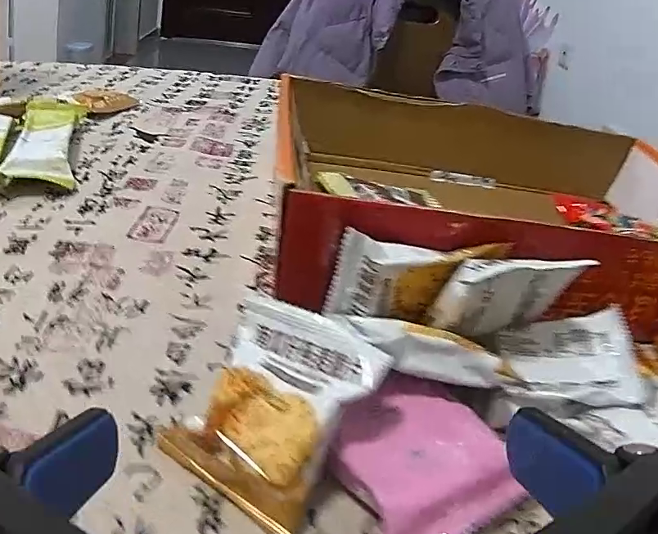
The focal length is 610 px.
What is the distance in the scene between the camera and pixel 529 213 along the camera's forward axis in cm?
48.8

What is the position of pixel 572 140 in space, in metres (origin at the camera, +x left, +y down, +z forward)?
(-0.217, -0.113, 0.508)

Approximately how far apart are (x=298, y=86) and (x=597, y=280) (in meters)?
0.277

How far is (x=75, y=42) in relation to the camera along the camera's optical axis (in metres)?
2.751

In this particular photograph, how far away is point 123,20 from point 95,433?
13.542 feet

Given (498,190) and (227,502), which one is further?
(498,190)

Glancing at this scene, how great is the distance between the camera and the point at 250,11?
179.14 inches

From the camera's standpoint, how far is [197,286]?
32.3cm

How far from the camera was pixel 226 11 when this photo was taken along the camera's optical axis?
452.8 centimetres

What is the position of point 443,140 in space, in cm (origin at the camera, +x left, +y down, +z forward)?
(-9.7, -10.7, 50.3)

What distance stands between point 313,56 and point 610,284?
1.036m

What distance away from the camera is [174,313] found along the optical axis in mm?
298

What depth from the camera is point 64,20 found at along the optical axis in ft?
8.339

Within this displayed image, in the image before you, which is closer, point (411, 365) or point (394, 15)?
point (411, 365)

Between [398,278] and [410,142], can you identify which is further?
[410,142]

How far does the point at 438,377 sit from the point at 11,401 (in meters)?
0.174

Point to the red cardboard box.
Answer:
(484,210)

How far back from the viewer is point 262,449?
19.8 centimetres
